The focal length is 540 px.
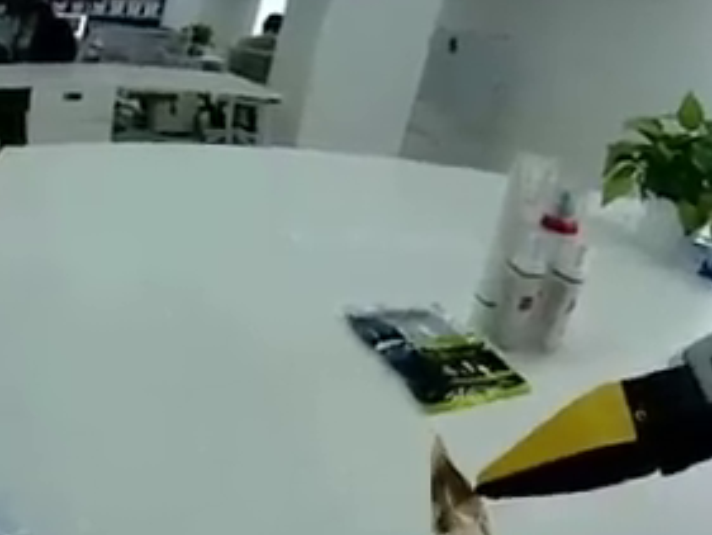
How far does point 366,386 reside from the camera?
0.397 metres

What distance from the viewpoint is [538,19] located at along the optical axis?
114.86 inches

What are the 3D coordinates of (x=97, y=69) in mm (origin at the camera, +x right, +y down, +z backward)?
(-1458, -1094, -2568)

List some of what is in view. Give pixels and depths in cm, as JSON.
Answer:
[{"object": "worktop", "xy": [178, 366], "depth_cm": 37.5}]

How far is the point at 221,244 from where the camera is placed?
0.599m

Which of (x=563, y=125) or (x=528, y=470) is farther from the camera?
(x=563, y=125)

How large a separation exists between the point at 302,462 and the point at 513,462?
0.207 metres

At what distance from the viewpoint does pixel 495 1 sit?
10.478 ft

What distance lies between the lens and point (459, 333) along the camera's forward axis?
502mm

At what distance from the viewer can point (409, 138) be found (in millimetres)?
3649

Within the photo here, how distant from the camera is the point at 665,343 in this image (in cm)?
58.2

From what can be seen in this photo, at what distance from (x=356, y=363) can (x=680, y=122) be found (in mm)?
1063

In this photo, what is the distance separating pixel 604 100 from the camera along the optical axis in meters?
2.578

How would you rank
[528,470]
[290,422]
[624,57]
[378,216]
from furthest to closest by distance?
[624,57]
[378,216]
[290,422]
[528,470]

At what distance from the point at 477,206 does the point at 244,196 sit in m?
0.462

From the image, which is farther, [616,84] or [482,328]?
[616,84]

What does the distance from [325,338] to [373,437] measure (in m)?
0.125

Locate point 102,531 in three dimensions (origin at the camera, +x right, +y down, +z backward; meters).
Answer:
(-0.136, 0.127, -0.228)
